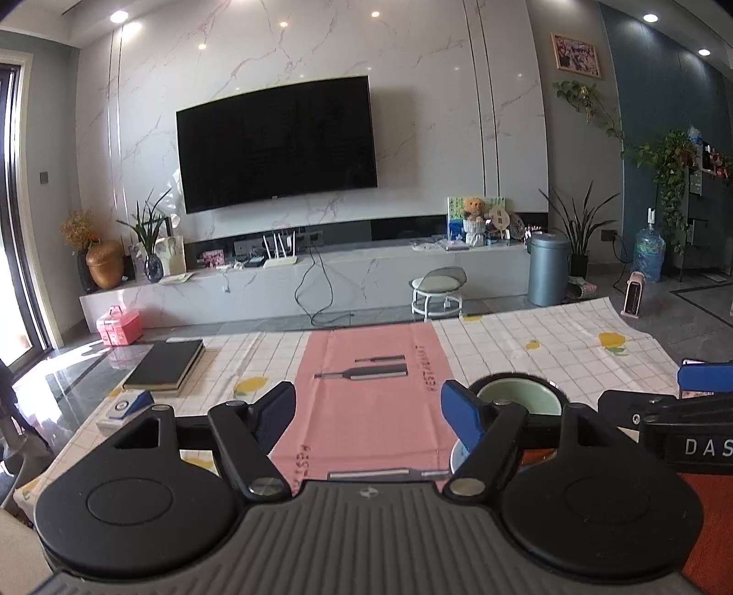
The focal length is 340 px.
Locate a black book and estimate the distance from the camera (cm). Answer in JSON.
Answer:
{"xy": [167, 363], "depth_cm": 66.0}

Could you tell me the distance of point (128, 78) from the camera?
5.205 feet

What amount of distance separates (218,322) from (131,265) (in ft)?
3.026

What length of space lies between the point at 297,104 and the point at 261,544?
80.85 inches

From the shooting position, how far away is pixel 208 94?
1.702 metres

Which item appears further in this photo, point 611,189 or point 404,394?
point 611,189

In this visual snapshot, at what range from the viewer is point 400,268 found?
1901 millimetres

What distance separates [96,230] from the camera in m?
1.973

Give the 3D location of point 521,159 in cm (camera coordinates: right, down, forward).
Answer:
(99.8, -94.4, 190.7)

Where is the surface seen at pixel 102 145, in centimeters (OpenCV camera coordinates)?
(-195.8, -118.8, 175.4)

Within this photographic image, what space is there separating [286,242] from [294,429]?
168.7cm

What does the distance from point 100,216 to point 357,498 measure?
2.849 metres

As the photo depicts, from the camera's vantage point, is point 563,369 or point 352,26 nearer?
point 563,369

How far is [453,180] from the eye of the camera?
6.440ft

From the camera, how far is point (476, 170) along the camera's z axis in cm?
193.9

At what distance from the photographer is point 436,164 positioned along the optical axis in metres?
1.927

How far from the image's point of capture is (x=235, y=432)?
0.081m

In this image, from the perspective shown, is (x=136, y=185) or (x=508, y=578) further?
(x=136, y=185)
